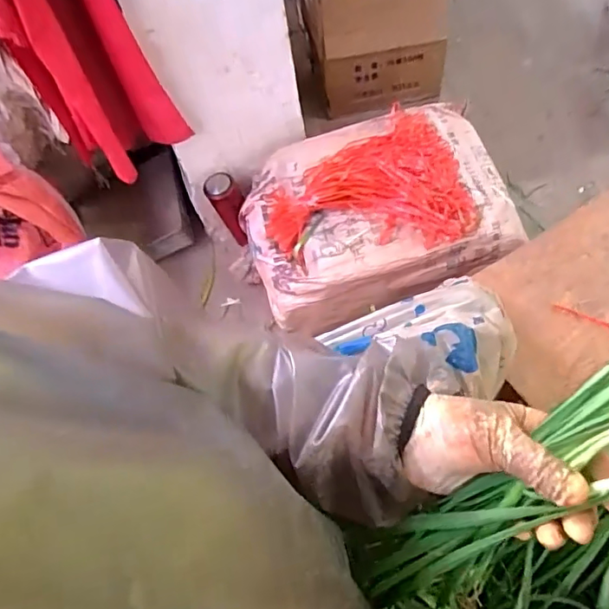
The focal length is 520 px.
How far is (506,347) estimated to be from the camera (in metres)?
0.495

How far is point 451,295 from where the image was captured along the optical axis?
526mm

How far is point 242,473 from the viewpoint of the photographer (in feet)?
0.889

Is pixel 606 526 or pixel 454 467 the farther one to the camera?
pixel 606 526

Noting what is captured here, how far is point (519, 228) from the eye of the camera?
36.13 inches

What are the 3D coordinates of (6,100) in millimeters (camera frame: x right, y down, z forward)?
(-481, -335, 932)

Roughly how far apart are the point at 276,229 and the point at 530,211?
1.981ft

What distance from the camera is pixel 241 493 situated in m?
0.265

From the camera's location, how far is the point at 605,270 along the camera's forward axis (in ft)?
2.296

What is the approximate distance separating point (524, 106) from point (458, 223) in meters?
0.684

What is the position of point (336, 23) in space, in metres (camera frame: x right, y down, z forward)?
(0.081, -0.623, 1.177)

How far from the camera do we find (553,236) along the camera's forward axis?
74.0 centimetres

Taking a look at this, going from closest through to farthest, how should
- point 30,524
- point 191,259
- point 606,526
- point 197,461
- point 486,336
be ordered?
point 30,524 < point 197,461 < point 486,336 < point 606,526 < point 191,259

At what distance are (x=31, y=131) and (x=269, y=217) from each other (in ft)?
1.443

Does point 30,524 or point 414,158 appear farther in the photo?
point 414,158

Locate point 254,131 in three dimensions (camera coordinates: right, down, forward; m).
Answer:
(-0.088, -0.334, 1.036)

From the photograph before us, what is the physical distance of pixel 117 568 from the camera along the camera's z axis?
0.678ft

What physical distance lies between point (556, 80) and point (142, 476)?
1592 millimetres

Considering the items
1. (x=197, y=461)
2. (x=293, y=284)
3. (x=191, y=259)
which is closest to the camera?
(x=197, y=461)

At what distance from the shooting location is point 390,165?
0.944 metres

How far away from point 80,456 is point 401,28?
1245mm

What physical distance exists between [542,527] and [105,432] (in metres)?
0.250

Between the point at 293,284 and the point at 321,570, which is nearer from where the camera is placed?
the point at 321,570
